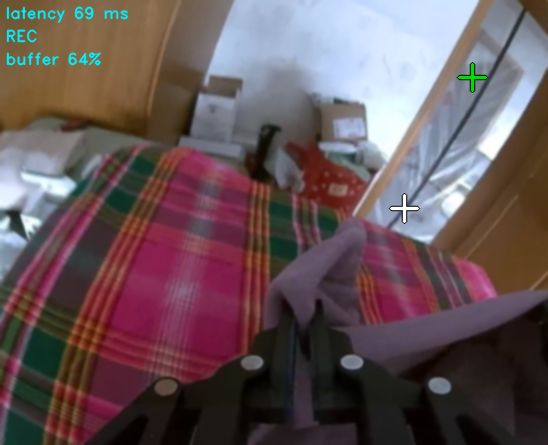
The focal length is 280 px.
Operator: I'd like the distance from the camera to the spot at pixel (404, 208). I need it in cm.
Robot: The spot at pixel (404, 208) sits about 180.4 centimetres away.
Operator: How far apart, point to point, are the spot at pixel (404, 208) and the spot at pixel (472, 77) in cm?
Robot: Looks like 102.9 centimetres.
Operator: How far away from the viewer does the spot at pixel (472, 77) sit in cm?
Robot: Maybe 118.2 centimetres.
